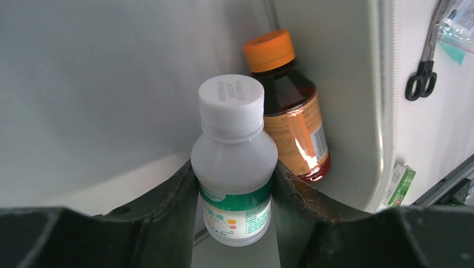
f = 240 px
From the image, the width of the white bottle seen at x=234, y=153 is estimated at 4.2cm.
Between the white bottle seen at x=234, y=153 and the brown bottle seen at x=292, y=116, the object deeper in the scene is the brown bottle.
